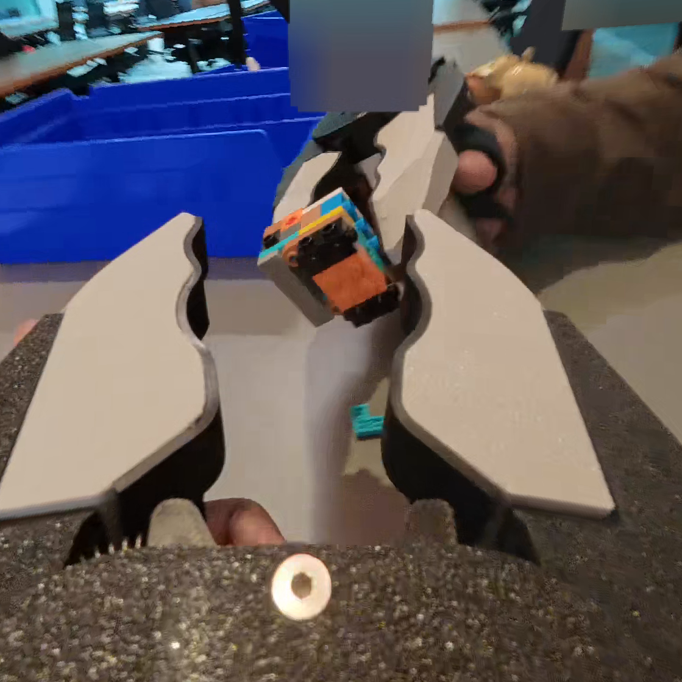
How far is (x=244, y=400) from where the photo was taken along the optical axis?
0.264m

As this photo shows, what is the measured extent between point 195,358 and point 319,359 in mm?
200

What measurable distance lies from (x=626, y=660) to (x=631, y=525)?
0.018 m

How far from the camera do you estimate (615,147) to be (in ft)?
0.988

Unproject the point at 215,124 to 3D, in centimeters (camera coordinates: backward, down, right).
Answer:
(-48.5, -23.3, -13.6)

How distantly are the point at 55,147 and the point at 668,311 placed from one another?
39.8 cm

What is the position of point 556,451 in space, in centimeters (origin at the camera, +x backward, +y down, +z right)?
(-7.3, 1.4, 2.9)

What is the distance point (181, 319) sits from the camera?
0.089 metres

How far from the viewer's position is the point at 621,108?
0.303 meters

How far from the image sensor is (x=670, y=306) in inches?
11.52

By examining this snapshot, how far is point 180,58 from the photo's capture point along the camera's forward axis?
12.689 feet

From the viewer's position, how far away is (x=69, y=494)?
0.065m

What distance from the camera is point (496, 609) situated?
5.5 cm

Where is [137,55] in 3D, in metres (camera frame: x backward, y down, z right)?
(-3.035, -1.996, -1.432)

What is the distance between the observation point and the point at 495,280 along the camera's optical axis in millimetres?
101
